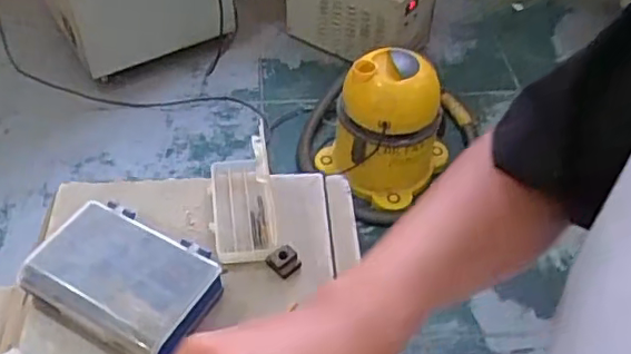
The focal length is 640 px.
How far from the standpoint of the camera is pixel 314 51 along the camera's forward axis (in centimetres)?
235.5

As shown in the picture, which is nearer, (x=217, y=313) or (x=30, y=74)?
(x=217, y=313)

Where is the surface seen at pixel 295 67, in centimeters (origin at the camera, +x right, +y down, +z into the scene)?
(-7.4, -39.5, 231.4)

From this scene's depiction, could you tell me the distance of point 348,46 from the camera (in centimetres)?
234.1

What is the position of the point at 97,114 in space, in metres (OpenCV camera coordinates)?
(-0.728, -0.210, 2.102)

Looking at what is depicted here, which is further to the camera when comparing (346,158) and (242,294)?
(346,158)

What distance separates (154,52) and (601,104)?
213.9 cm

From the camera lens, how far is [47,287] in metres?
0.411

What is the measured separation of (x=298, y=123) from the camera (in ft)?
6.919

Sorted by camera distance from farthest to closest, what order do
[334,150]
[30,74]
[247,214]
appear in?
[30,74]
[334,150]
[247,214]

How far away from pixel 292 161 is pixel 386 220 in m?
0.347

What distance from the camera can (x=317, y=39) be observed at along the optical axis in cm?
237.5

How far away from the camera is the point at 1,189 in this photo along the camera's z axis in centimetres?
189.3

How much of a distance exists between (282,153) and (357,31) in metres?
0.557

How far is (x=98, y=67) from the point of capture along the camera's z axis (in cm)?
223.9

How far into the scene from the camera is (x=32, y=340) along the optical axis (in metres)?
0.414

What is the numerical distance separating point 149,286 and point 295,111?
70.00 inches

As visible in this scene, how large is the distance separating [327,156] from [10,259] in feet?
3.187

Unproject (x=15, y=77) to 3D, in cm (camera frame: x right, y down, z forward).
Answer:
(-108.2, -35.9, 225.4)

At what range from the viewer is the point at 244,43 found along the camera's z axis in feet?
7.773

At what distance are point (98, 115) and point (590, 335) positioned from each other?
195.9 cm

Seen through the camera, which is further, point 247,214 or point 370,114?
point 370,114

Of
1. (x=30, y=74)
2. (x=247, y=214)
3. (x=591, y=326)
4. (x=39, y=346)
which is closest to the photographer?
(x=591, y=326)
